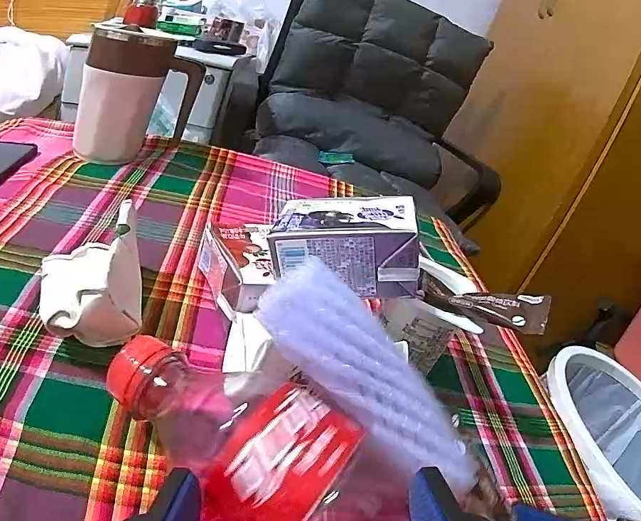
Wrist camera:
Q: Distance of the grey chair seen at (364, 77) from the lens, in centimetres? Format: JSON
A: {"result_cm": 88.1}
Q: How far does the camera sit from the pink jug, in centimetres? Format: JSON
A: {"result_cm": 35.4}
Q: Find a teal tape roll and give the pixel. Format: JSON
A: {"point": null}
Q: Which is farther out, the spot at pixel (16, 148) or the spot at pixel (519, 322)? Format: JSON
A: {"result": "spot at pixel (16, 148)"}
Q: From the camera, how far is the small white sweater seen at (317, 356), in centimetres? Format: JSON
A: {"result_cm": null}
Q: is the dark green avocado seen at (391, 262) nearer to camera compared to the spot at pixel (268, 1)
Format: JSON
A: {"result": null}
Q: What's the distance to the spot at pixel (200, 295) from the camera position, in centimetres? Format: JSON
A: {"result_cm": 26.0}
